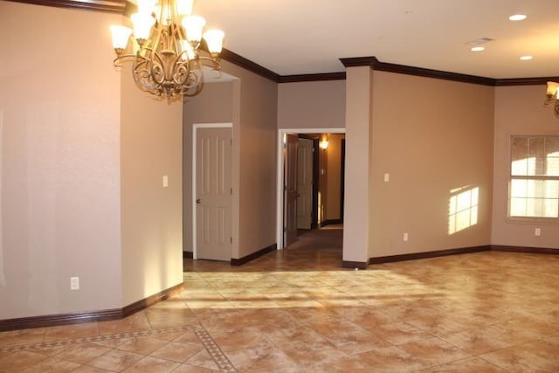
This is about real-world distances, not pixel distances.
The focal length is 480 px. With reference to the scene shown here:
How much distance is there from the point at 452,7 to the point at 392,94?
2.41m

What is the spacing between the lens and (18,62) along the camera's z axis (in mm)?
3773

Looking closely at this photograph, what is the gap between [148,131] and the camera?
450cm

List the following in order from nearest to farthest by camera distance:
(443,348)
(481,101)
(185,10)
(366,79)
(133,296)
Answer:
(185,10) < (443,348) < (133,296) < (366,79) < (481,101)

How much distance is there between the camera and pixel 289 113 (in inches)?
293

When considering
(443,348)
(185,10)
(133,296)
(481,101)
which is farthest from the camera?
(481,101)

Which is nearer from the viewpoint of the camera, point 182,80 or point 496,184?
point 182,80

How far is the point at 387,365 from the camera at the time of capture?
3334 millimetres

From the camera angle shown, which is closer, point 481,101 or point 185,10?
point 185,10

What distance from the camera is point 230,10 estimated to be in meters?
4.32

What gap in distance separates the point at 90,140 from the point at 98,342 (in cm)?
165

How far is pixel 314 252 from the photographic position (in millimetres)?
7504

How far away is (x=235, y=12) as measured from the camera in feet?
14.4

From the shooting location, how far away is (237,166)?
253 inches

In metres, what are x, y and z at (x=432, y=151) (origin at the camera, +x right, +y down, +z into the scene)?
(2.27, -0.52, 7.07)

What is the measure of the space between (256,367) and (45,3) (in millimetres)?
3263

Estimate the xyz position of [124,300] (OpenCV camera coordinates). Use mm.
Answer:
(-1380, 1019, 4246)

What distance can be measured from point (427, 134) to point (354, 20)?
9.56 feet

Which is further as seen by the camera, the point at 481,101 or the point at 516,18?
the point at 481,101

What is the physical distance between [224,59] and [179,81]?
2756 mm

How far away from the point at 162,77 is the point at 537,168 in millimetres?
6588

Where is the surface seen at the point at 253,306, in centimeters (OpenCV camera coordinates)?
(-25, 117, 464)

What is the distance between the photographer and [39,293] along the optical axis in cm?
394
